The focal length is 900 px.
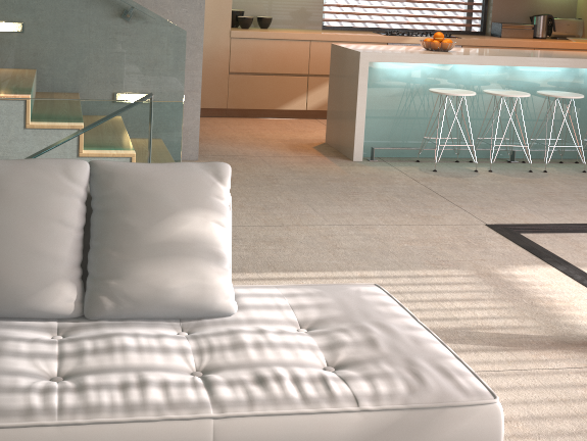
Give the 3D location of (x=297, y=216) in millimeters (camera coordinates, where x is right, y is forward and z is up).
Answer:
(24, 5691, 26)

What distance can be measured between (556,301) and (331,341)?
2.05 meters

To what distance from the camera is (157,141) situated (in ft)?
11.5

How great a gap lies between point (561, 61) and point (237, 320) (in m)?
5.56

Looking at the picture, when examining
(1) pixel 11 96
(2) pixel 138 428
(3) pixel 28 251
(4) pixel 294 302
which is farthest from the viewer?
(1) pixel 11 96

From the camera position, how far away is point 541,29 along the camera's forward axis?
1019 centimetres

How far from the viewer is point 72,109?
3.40m

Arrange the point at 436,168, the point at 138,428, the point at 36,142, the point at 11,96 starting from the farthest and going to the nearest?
the point at 436,168, the point at 11,96, the point at 36,142, the point at 138,428

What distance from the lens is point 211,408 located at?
93.6 inches

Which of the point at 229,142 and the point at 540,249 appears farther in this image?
the point at 229,142

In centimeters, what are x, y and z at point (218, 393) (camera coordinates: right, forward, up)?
(-20, 243, -44)

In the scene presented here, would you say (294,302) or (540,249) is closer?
(294,302)

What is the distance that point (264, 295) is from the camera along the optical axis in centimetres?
320

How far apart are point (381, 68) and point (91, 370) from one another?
5.37m

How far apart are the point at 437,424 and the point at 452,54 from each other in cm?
536

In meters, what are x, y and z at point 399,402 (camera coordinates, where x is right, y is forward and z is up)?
(0.27, 2.50, -0.47)

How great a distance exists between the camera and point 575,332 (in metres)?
4.17

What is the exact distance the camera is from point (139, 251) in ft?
9.36

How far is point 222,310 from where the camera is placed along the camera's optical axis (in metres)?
2.96

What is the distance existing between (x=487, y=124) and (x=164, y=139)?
4865 mm

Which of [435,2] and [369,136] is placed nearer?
[369,136]

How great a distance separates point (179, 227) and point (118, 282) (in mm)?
252

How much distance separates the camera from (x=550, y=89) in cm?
791
